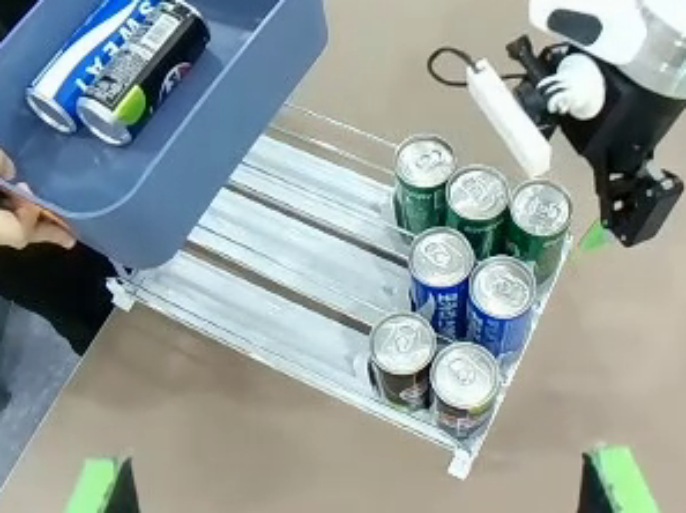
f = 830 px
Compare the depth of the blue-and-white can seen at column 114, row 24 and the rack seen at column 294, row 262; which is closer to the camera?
blue-and-white can

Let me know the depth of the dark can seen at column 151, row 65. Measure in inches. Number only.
23.5

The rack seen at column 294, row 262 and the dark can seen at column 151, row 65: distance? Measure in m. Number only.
0.273

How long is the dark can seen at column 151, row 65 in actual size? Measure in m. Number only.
0.121

